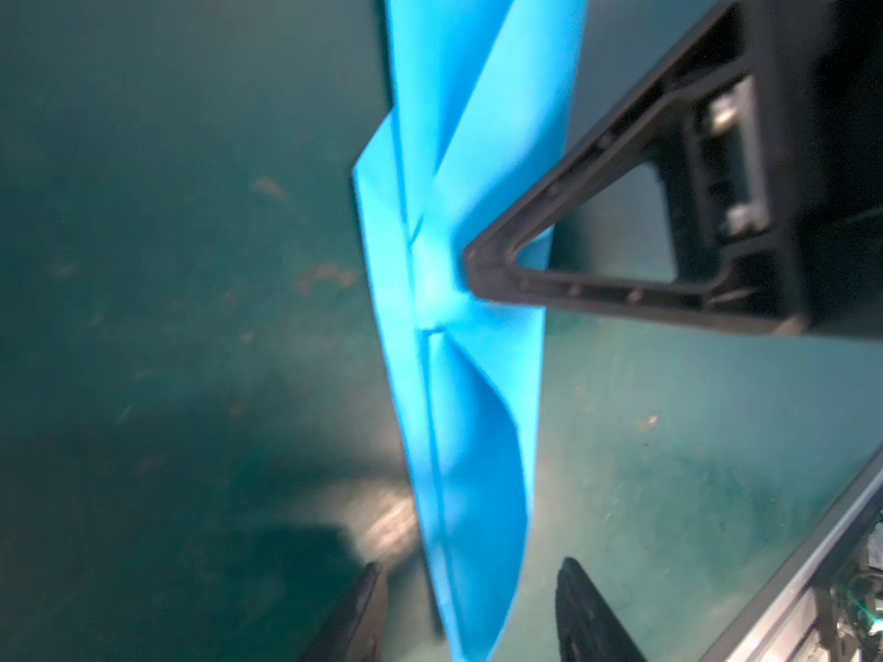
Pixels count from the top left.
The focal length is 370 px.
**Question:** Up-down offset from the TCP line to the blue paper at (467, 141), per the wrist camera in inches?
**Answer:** up: 3.5

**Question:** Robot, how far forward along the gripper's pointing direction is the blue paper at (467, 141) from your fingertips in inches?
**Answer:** 2.6

